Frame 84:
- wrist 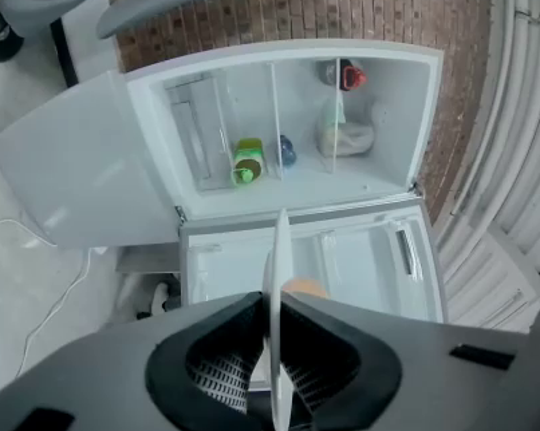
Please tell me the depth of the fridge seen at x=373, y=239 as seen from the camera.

about 54.8 centimetres

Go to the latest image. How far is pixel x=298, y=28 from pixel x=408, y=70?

about 53.5 centimetres

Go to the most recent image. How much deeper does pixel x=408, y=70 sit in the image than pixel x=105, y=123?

about 8.8 centimetres

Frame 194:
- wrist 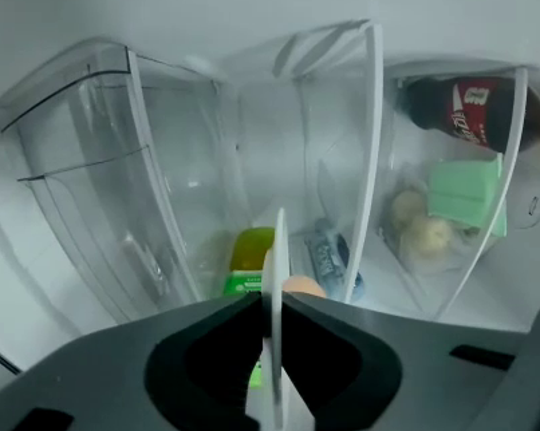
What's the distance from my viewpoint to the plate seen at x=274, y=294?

about 9.8 centimetres

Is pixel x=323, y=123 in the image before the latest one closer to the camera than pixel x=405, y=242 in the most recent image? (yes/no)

no

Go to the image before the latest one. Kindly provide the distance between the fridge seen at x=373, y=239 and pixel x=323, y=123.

about 50.6 centimetres

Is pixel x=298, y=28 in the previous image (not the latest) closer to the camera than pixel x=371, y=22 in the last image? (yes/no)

no

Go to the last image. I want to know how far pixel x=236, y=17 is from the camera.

about 8.3 centimetres

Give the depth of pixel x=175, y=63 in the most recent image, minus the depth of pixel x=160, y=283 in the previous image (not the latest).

-129.3 centimetres

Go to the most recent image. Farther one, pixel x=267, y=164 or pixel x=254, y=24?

pixel x=267, y=164

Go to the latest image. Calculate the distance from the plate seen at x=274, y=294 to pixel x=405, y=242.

about 42.8 centimetres

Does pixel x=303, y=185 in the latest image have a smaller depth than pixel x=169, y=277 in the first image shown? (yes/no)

yes

